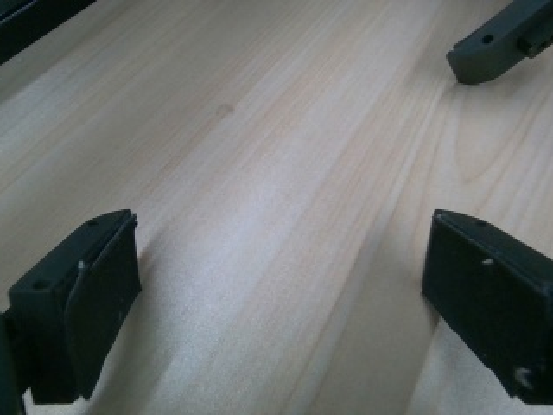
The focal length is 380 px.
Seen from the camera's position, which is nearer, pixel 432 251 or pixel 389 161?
pixel 432 251

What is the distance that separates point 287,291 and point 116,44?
12.0 centimetres

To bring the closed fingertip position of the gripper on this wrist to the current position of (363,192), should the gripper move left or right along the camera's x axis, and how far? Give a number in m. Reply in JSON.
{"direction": "right", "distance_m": 0.028}

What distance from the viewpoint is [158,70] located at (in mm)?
141

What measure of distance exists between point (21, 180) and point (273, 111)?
88 mm

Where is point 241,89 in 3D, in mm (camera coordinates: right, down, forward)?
(-14, -45, 141)

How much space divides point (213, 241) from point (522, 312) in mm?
75

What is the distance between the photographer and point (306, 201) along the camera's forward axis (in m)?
0.12

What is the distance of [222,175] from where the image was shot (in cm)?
12.2

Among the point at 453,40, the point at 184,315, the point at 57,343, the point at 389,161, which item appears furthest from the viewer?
the point at 453,40

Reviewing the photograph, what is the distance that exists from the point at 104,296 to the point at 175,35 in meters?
0.12

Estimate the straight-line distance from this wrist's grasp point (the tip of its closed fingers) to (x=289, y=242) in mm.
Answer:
5

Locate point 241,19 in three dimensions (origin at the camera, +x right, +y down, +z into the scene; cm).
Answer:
(-1.5, -8.0, 16.0)

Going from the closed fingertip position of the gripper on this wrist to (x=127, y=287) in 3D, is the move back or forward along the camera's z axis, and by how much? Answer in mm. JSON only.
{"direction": "back", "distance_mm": 32}

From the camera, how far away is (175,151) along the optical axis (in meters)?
0.12

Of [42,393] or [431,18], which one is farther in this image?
[431,18]

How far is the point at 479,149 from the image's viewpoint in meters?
0.14

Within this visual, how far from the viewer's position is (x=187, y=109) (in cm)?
13.4

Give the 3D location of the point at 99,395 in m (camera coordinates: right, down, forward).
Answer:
(-0.044, 0.046, 0.088)

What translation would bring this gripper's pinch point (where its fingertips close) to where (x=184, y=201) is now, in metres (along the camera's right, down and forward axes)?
(-0.029, -0.009, 0.002)

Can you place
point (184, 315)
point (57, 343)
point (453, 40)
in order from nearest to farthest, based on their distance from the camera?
point (57, 343)
point (184, 315)
point (453, 40)

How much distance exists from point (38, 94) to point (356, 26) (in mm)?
131

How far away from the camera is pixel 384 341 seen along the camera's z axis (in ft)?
0.34

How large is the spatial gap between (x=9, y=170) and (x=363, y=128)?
4.77 inches

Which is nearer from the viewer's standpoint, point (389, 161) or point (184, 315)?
point (184, 315)

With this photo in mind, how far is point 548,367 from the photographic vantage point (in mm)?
65

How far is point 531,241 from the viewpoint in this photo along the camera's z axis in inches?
4.77
